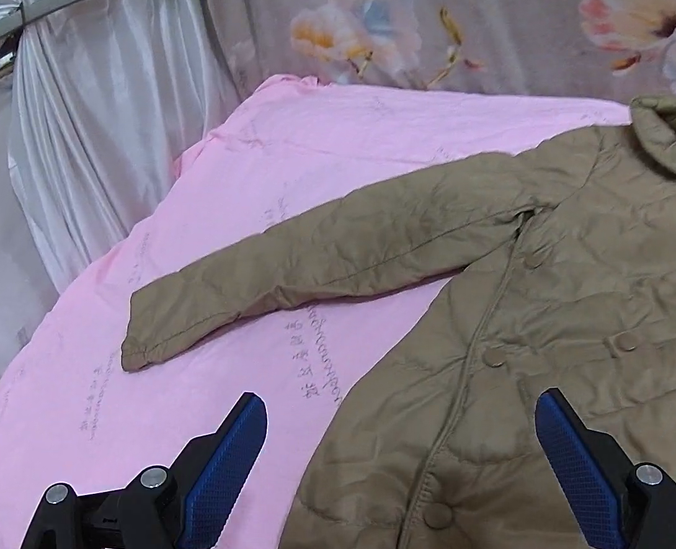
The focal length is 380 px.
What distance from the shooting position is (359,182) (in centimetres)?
45.1

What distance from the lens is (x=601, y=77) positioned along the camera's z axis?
43.1 centimetres

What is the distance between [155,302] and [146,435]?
0.148 m

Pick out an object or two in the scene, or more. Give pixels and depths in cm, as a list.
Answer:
- tan coat [617,344]: 16.3 cm
- pink cover [100,406]: 29.5 cm

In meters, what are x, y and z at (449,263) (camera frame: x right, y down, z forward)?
(0.084, -0.009, 0.284)

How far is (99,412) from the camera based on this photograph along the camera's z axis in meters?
0.288

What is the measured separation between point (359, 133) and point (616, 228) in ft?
1.244

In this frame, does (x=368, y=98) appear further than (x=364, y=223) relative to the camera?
Yes

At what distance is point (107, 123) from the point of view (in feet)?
1.684

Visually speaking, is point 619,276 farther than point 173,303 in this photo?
No

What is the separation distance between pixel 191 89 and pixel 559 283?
0.700m

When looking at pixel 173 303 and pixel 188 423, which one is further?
pixel 173 303

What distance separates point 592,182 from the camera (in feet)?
0.974

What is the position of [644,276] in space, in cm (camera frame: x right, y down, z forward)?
(20.1, -0.1, 19.6)

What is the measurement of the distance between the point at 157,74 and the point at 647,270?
2.429 feet

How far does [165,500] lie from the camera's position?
6.7 centimetres

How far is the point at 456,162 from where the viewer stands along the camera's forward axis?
1.284ft

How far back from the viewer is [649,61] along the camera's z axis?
0.361m
